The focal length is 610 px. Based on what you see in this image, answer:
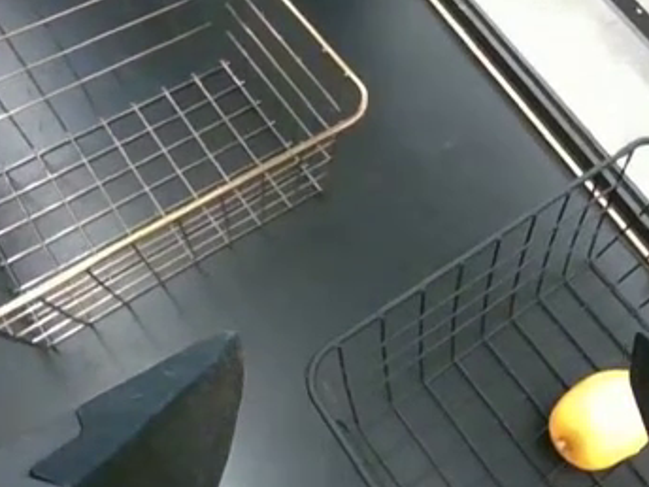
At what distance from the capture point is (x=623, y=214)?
49.5cm

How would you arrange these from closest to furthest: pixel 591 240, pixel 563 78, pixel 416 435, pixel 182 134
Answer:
pixel 416 435
pixel 591 240
pixel 182 134
pixel 563 78

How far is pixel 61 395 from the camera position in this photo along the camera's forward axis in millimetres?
455

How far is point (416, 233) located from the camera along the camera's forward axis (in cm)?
49.9

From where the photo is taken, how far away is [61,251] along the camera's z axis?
0.509 meters

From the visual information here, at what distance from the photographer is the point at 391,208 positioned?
511 mm

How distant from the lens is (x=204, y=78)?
1.924ft

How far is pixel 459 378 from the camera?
0.442m

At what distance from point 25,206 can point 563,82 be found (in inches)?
57.00

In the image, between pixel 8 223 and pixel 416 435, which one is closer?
pixel 416 435

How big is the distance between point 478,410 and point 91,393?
0.905 feet

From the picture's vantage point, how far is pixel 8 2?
0.641m

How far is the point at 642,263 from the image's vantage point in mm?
470

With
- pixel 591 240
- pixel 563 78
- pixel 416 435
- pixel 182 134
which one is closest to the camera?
pixel 416 435

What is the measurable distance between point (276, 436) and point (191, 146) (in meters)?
0.261

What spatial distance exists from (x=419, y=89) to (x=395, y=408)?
296 mm

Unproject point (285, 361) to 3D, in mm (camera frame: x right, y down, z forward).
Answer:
(-27, 87, 456)

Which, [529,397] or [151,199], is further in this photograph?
[151,199]

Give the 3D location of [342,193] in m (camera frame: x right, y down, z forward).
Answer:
(0.016, -0.042, 0.521)

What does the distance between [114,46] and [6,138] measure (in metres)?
0.130

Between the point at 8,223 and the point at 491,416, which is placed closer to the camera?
the point at 491,416

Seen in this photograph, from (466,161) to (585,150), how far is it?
104mm

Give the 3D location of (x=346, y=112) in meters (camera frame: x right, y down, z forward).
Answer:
(0.021, -0.118, 0.560)
